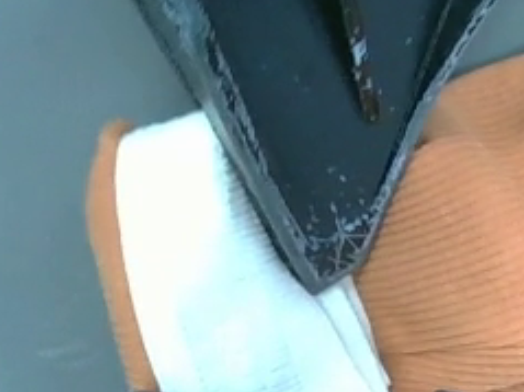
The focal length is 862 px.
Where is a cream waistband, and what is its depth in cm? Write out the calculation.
Pixel: (264, 355)
Edges: (151, 366), (355, 289)
Size in pixels = √((355 − 151)² + (366 − 289)²) = 218 px
Physical size ≈ 3.9 cm
Depth = focal length × physical size / size in pixels = 862 × 3.9 / 218 = 15.4 cm
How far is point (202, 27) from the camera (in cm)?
10.6
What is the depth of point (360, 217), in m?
0.152
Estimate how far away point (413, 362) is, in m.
0.165
